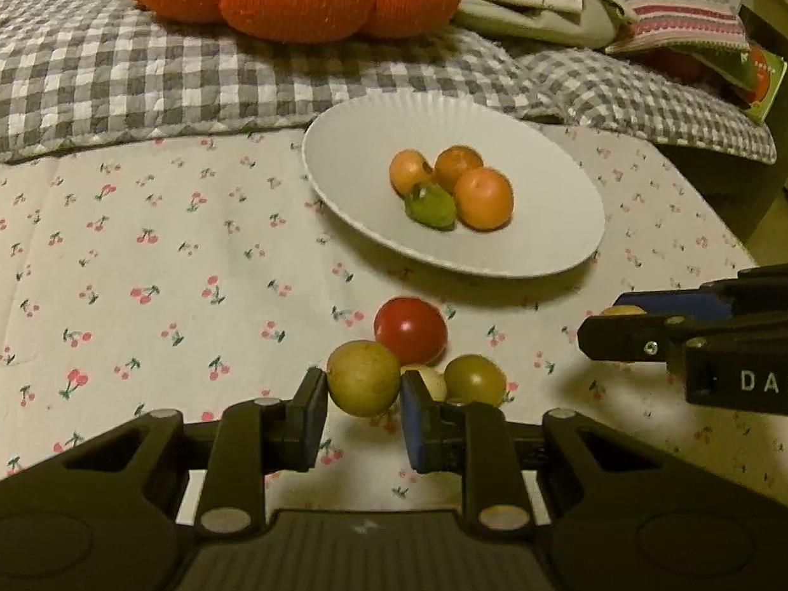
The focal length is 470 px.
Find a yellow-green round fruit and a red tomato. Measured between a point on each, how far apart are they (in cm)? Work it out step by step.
Yellow-green round fruit: at (363, 373), depth ~ 14.3 cm
Red tomato: at (410, 330), depth ~ 22.8 cm
Gap across the image ~ 2.2 cm
Depth gap = 22.8 - 14.3 = 8.5 cm
Distance = sqrt(gap across the image**2 + depth gap**2) = sqrt(2.2**2 + 8.5**2) = 8.8 cm
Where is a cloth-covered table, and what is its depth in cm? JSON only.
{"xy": [52, 249], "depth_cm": 25.6}
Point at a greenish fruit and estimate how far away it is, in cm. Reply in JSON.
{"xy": [475, 380], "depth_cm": 21.7}
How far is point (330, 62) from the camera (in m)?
0.395
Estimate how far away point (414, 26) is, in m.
0.394
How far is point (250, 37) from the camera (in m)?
0.381
